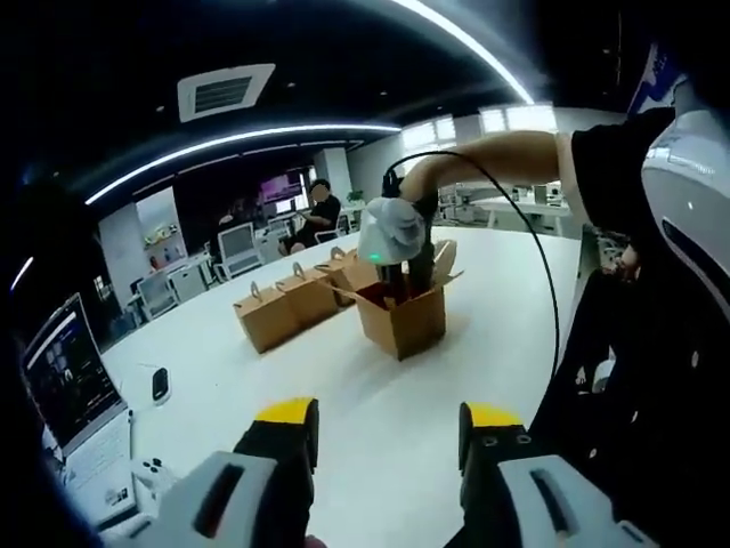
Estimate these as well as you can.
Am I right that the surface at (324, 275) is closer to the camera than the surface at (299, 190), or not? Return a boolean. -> true
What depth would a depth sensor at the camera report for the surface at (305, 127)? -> The depth is 11.0 feet.
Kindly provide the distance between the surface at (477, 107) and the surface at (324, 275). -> I'd say 16.9 feet.
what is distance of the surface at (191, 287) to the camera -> Depth: 7.6 feet.
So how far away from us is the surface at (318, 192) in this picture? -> Approximately 8.7 feet.
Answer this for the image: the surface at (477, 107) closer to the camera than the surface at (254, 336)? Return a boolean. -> false
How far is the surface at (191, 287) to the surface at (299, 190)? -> Around 6.4 feet, point to point.
